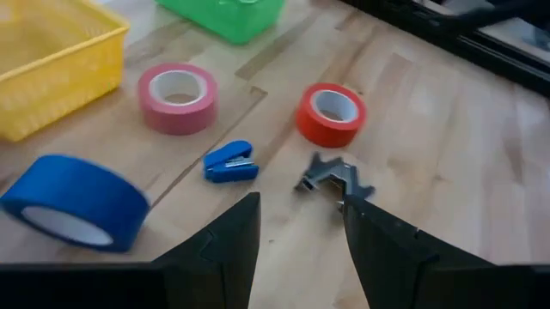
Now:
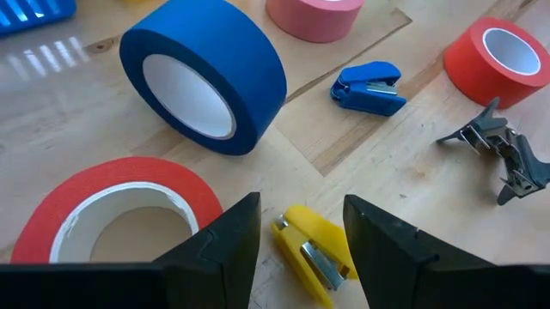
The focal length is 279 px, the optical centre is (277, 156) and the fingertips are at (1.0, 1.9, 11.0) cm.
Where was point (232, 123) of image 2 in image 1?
[108, 236]
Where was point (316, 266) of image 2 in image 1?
out of view
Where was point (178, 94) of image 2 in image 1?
[62, 224]
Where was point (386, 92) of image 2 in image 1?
[243, 164]
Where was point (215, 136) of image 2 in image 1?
[100, 244]
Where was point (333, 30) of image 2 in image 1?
[198, 123]
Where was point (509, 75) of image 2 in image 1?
[332, 126]
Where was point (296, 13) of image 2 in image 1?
[163, 119]
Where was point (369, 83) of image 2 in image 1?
[229, 161]
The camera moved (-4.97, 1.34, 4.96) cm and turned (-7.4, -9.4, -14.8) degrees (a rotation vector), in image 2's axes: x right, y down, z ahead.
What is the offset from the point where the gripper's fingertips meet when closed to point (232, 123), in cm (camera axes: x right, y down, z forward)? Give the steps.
Same point in image 1: (108, 236)
Lens distortion: small
Corrected for the turn = (108, 236) rotated by (7.4, 9.4, 14.8) degrees = (159, 158)
Shift in x = 159 - 232 = -73 px
Pixels from centre = 159 - 277 = -118 px
Depth = (focal length · move right - pixels from centre · move ahead) / shift = (279 · (-4.97) - (-118) · 4.96) / (-73) = (-1386.63 - (-585.28)) / (-73) = -801.35 / (-73) = 11.0 cm
Right of the camera = (x - centre x) · depth / focal length = (232 - 277) · 11.0 / 279 = -1.8 cm
Down from the camera = (y - centre y) · depth / focal length = (123 - 156) · 11.0 / 279 = -1.3 cm
From the fingertips = (right, down, depth) - fingertips = (-1.8, -1.3, 11.0) - (1.0, 1.9, 11.0) = (-2.8, -3.2, 0.0) cm
Would closing now pinch that exact spot? no
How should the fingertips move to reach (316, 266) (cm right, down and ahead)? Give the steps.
Same point in image 1: out of view, so can't triangulate
Depth ≈ 10.6 cm
Right of the camera = (x - centre x) · depth / focal length = (316 - 277) · 10.6 / 279 = 1.5 cm
Down from the camera = (y - centre y) · depth / focal length = (266 - 156) · 10.6 / 279 = 4.2 cm
From the fingertips = (right, down, depth) - fingertips = (1.5, 4.2, 10.6) - (1.0, 1.9, 11.0) = (0.5, 2.3, -0.4) cm
Would closing now pinch that exact spot? no
